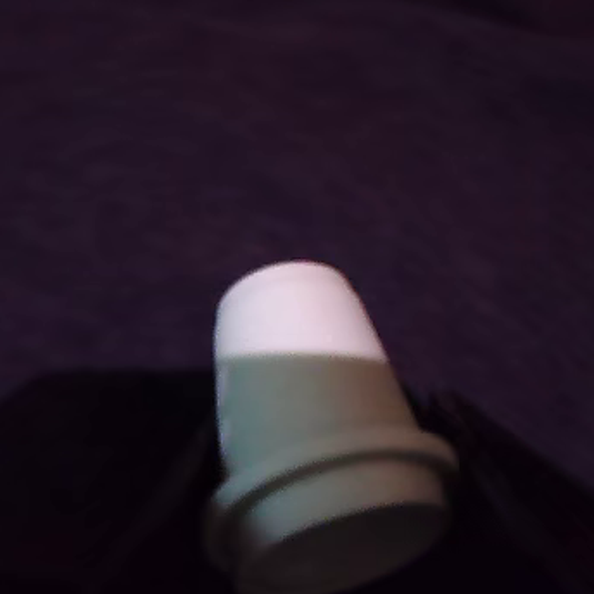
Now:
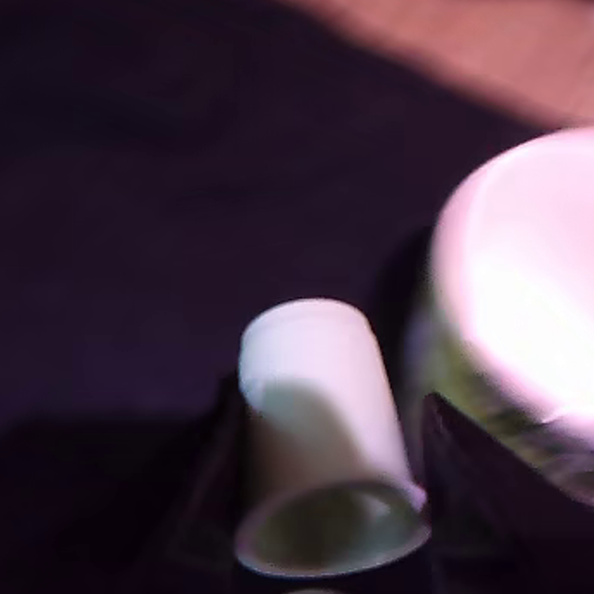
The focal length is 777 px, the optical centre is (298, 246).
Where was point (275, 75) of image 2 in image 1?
out of view
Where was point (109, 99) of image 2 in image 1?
out of view
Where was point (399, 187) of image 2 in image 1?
out of view
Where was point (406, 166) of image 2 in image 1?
out of view
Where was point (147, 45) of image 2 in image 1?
out of view
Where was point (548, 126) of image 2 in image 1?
out of view
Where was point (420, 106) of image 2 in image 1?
out of view
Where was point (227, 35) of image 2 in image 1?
out of view
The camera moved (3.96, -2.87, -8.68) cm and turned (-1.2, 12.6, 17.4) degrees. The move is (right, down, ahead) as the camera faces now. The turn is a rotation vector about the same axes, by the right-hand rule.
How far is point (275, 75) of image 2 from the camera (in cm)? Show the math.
Same point in image 1: out of view, so can't triangulate
Depth by eye ≈ 29.0 cm
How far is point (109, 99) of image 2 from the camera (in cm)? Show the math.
Same point in image 1: out of view, so can't triangulate
Depth by eye ≈ 27.1 cm
